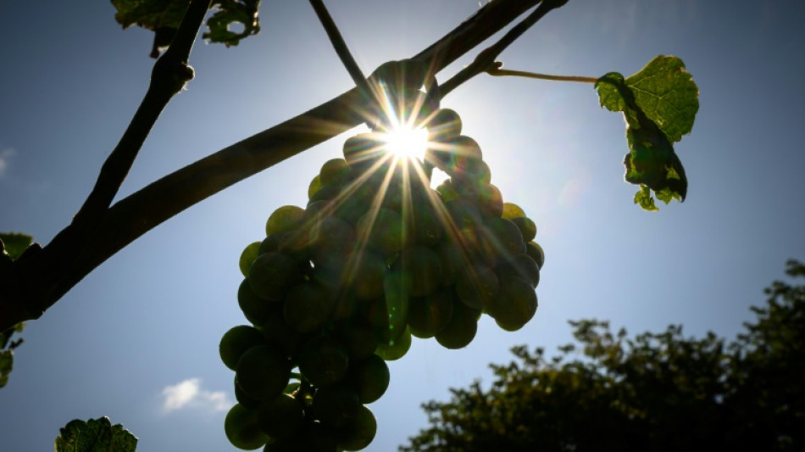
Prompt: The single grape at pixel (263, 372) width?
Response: 1.4 centimetres

